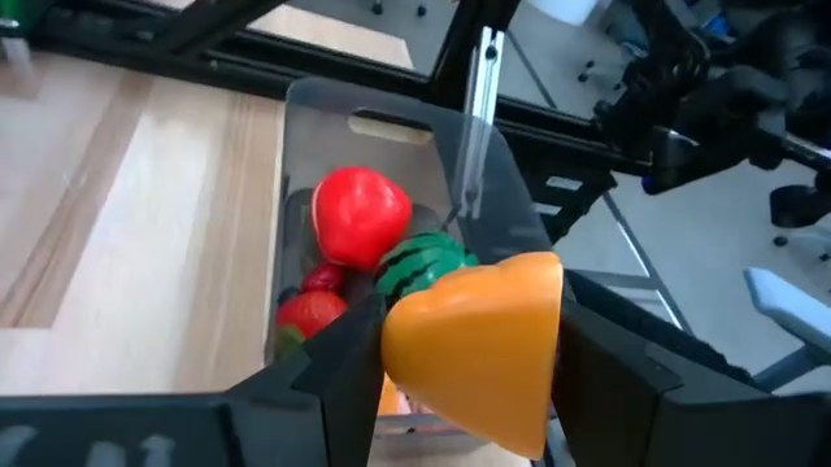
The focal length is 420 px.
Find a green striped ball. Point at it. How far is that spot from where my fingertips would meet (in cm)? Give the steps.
Where the fingertips would meet: at (458, 311), depth ≈ 11.0 cm
Green striped ball: at (418, 260), depth ≈ 20.3 cm
Forward = object depth - fingertip depth = 20.3 - 11.0 = 9.3 cm
Right of the fingertips ≈ -1.1 cm
Down from the fingertips ≈ -0.8 cm
Distance = √(forward² + right² + down²) = √(9.3² + (-1.1)² + (-0.8)²) = 9.4 cm
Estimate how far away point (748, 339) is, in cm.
180.2
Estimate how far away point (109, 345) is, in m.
0.190
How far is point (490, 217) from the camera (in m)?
0.282
